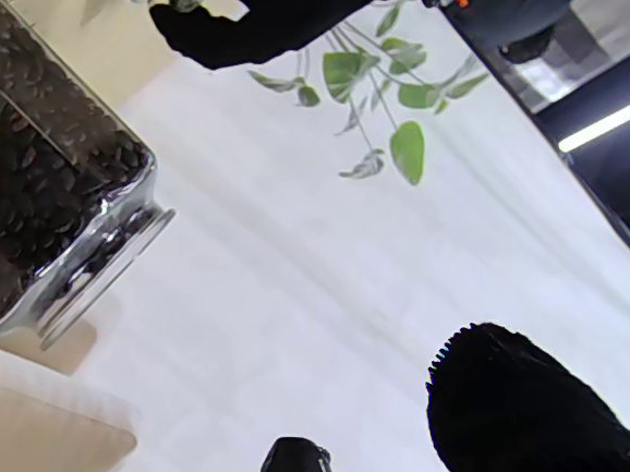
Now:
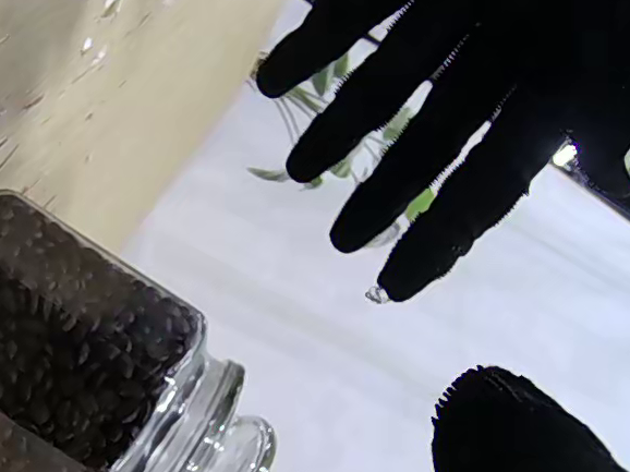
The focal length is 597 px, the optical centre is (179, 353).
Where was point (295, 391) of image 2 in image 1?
[245, 297]
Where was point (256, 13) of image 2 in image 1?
out of view
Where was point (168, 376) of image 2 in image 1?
[106, 198]
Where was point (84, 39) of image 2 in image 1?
out of view
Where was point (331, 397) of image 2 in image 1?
[278, 310]
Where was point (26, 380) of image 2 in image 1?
out of view
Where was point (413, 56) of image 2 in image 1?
out of view
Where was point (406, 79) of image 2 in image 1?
out of view
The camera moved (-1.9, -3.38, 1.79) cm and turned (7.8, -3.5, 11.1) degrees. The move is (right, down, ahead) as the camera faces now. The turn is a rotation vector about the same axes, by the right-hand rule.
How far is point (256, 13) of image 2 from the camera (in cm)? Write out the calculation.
Match in image 1: out of view, so can't triangulate
Estimated depth ≈ 64.5 cm
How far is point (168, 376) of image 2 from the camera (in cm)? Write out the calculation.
Match in image 1: (106, 198)
Lens distortion: small
Without the rotation = (106, 198) rotated by (-7.8, 3.5, -11.1) degrees = (124, 295)
Parallax in y = 295 - 376 = -81 px
Pixels from centre = 295 - 353 = -58 px
Depth = (focal length × move down - pixels from centre × move ahead) / parallax = (597 × (-3.38) - (-58) × 1.79) / (-81) = (-2017.86 - (-103.82)) / (-81) = -1914.04 / (-81) = 23.6 cm
